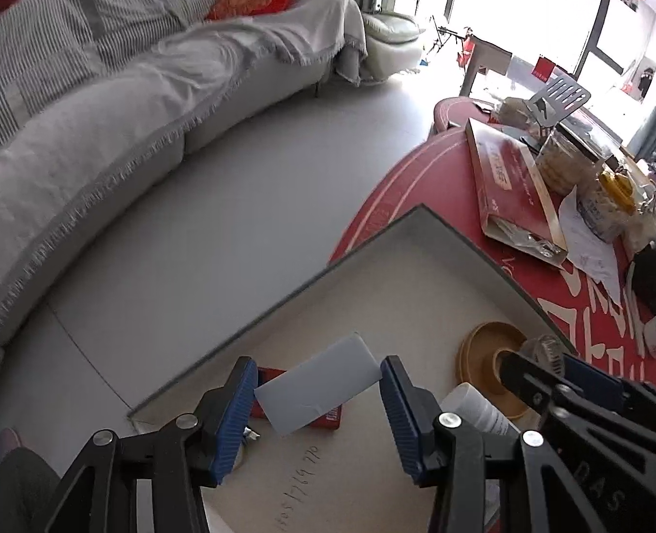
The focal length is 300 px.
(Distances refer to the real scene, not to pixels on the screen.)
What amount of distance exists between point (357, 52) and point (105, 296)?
57.39 inches

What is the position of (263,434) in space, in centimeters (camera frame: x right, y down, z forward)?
(-4.1, 10.8, 16.6)

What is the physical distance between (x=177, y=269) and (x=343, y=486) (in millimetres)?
744

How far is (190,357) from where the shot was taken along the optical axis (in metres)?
0.615

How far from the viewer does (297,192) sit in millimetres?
966

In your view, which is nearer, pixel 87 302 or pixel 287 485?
pixel 287 485

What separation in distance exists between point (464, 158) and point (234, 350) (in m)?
0.404

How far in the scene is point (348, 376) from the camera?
0.114 meters

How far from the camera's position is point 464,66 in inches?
99.53

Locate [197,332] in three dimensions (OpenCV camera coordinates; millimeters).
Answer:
(-314, 154, 653)

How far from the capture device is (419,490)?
150 millimetres

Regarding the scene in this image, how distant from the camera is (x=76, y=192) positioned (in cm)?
46.0

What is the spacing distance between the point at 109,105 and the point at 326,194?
2.361 feet

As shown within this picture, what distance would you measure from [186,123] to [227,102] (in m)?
0.181

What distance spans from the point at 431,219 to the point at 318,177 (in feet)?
2.702

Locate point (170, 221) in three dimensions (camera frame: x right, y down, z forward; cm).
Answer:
(-49.5, -15.0, 83.7)

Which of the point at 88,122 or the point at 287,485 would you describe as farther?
the point at 88,122

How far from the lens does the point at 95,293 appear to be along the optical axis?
2.178ft

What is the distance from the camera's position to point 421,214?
0.260m

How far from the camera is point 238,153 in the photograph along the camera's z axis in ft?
3.495

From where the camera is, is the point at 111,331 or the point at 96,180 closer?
the point at 96,180

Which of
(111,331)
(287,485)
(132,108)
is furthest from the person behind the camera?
(111,331)

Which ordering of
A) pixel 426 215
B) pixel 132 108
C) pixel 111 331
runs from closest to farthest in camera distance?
pixel 426 215 → pixel 132 108 → pixel 111 331
